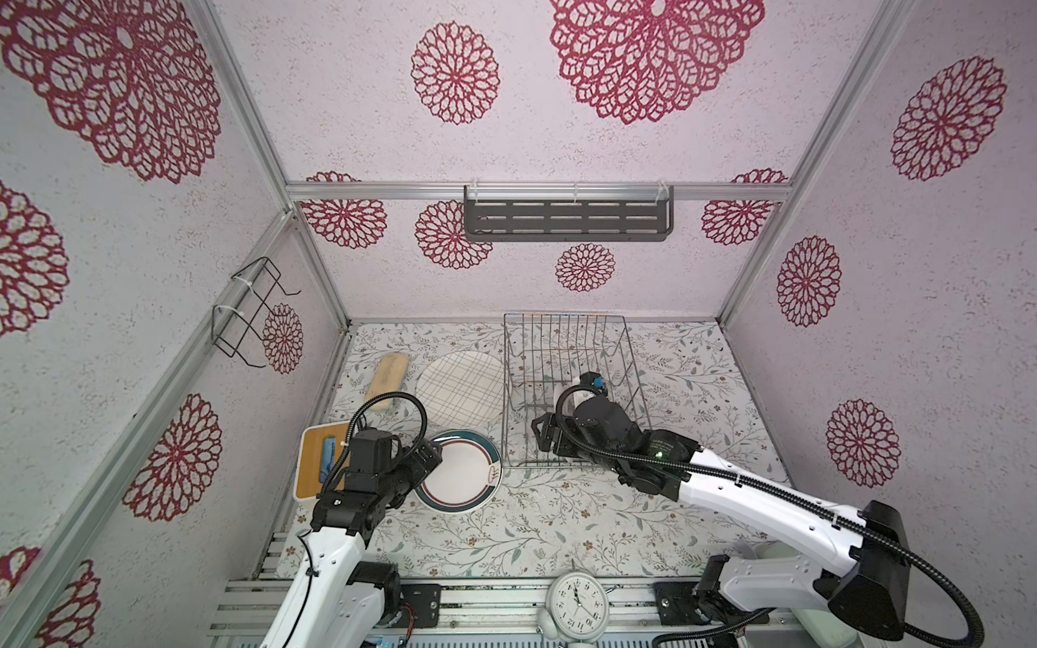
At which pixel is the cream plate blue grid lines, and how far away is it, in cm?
(458, 389), 107.3 cm
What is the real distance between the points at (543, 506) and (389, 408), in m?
0.445
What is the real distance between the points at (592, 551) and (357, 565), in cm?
45.1
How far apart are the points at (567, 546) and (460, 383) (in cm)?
48.6
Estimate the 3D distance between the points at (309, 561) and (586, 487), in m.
0.584
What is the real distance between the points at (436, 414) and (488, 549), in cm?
35.1
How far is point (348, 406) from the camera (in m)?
1.044
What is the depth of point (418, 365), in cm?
112.9
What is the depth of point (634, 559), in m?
0.815
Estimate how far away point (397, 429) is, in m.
1.004
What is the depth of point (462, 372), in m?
1.110
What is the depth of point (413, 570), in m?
0.801
